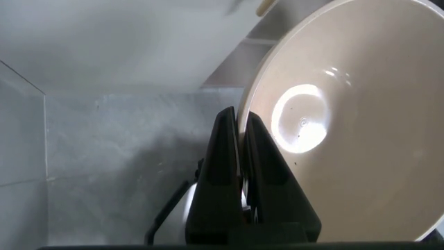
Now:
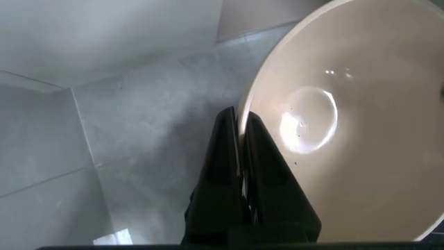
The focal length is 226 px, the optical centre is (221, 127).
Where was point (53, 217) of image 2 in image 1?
[4, 225]
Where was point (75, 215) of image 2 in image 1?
[21, 229]
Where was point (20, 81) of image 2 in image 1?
[13, 80]
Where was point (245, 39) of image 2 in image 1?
[218, 90]
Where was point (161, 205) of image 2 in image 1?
[111, 230]
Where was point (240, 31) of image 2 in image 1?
[219, 84]
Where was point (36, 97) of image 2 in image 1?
[16, 98]
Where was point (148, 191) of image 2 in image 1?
[100, 213]
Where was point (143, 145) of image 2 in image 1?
[107, 165]
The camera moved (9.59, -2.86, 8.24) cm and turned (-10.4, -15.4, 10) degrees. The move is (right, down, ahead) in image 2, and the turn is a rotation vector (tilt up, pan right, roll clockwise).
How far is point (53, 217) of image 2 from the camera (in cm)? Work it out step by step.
Same point in image 1: (4, 225)
Lens distortion: small
With the camera's turn undone = (4, 225) rotated by (10.4, 15.4, -10) degrees = (119, 190)
Shift in x = 119 - 53 = 66 px
Pixels from centre = 119 - 221 = -102 px
Depth = (focal length * move right - pixels from centre * move ahead) / shift = (226 * 9.59 - (-102) * 8.24) / 66 = (2167.34 - (-840.48)) / 66 = 3007.82 / 66 = 45.6 cm
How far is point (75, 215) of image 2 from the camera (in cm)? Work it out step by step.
Same point in image 1: (21, 229)
Lens distortion: small
With the camera's turn undone = (21, 229) rotated by (10.4, 15.4, -10) degrees = (131, 192)
Shift in x = 131 - 75 = 56 px
Pixels from centre = 131 - 221 = -90 px
Depth = (focal length * move right - pixels from centre * move ahead) / shift = (226 * 9.59 - (-90) * 8.24) / 56 = (2167.34 - (-741.6)) / 56 = 2908.94 / 56 = 51.9 cm
